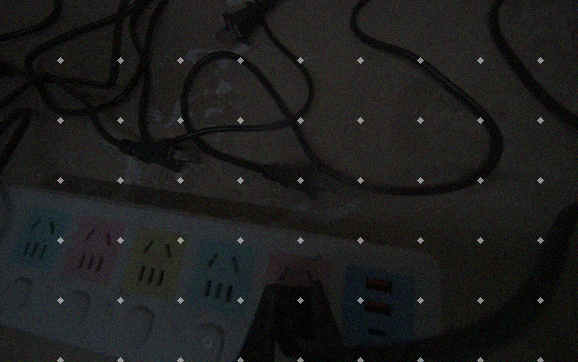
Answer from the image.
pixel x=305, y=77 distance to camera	16.4 centimeters.
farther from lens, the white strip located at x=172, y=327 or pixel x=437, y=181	Pixel x=437, y=181.
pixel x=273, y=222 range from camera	14.7 centimeters.
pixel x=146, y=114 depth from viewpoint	18.1 centimeters.
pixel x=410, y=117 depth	15.4 centimeters.
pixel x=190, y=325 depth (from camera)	10.9 centimeters.
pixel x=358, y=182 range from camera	14.4 centimeters.
